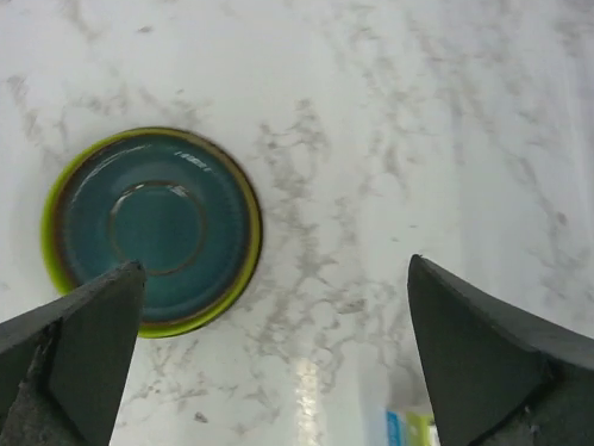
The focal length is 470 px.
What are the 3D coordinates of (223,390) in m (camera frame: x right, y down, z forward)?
(-0.057, 0.127, 0.356)

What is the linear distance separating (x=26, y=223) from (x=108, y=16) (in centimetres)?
18.6

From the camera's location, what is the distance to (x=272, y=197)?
1.289ft

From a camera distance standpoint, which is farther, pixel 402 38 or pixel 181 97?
pixel 402 38

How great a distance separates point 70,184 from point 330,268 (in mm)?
212

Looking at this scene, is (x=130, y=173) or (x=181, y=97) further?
(x=181, y=97)

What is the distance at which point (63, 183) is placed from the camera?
31.6 cm

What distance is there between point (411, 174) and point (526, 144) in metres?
0.14

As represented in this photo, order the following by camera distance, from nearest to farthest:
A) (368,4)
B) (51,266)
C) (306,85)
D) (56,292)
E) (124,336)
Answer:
(124,336) → (51,266) → (56,292) → (306,85) → (368,4)

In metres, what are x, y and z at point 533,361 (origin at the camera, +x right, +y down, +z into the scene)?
(0.038, 0.022, 0.077)

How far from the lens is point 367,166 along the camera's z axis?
0.42m

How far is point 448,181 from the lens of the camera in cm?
44.1

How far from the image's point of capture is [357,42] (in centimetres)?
44.2

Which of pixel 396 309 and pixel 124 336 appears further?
pixel 396 309

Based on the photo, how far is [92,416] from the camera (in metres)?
0.11

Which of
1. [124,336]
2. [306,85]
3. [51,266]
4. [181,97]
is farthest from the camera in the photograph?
[306,85]

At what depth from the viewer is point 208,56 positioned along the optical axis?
0.40 metres

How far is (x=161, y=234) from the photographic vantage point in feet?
1.11

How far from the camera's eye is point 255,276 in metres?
0.38

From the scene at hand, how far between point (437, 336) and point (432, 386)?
1.5 centimetres

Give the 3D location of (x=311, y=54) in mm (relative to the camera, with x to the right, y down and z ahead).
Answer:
(13, -155, 427)

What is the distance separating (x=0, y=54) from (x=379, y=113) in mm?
322

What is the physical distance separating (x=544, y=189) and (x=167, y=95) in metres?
0.37
